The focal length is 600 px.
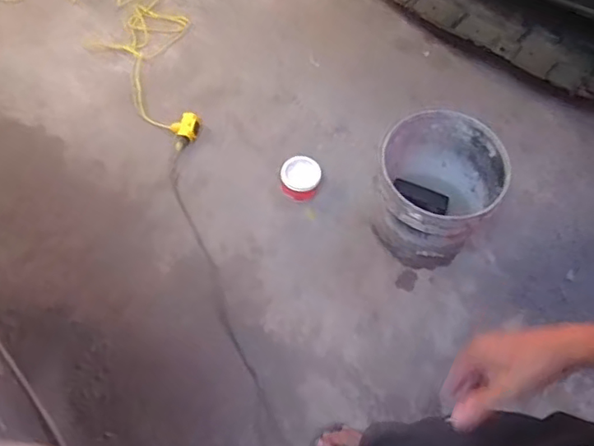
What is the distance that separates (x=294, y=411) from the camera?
139.5cm

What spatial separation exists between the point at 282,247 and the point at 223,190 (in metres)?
0.233

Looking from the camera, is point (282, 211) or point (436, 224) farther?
point (282, 211)

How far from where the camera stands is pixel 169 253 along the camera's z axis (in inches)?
61.84

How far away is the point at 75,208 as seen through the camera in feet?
5.430

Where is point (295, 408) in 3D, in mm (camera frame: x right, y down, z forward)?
(-3, 430, 1401)

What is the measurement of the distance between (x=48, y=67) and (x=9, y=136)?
0.281m

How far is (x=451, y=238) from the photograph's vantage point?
1.375 m

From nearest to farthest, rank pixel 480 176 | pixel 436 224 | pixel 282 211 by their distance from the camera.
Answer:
pixel 436 224 → pixel 480 176 → pixel 282 211

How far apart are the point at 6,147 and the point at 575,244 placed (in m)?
1.633

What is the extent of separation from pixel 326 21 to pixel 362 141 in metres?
0.533

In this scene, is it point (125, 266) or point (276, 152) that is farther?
point (276, 152)

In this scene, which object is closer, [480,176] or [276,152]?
[480,176]

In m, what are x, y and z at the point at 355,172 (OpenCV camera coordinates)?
(0.166, -0.145, 1.733)

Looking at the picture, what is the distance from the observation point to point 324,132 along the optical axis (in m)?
1.793

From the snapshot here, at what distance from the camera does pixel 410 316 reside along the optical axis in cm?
146.1

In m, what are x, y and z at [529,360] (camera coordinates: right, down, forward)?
(0.213, 0.126, 0.553)

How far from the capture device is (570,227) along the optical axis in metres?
1.675

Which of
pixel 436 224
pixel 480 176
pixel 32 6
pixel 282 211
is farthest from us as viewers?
pixel 32 6

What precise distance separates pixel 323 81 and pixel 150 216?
0.712 metres

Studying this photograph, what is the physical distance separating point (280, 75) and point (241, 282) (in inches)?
28.65

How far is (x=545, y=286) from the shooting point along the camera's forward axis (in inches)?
62.65

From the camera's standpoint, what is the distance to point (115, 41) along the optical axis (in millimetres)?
1998
